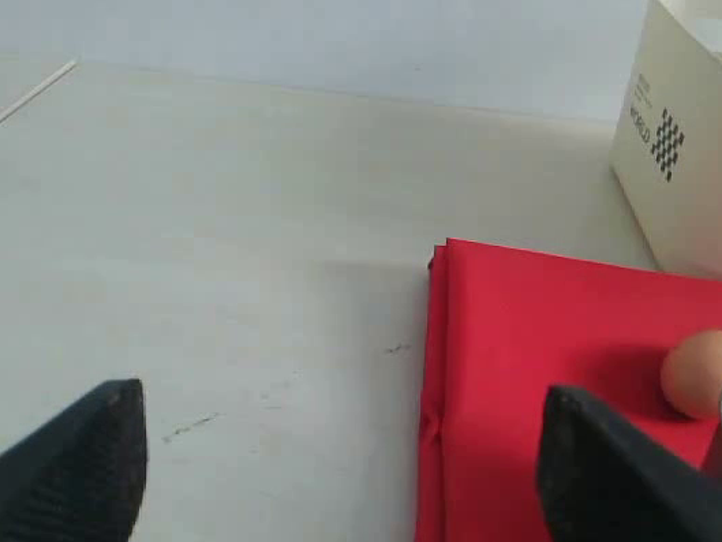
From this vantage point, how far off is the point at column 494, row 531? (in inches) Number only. 10.6
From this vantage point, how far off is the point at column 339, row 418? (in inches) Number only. 13.6
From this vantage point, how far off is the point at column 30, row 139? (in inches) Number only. 22.0
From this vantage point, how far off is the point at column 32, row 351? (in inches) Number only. 14.4
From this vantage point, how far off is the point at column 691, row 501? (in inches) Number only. 3.3
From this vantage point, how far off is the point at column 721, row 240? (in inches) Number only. 16.3
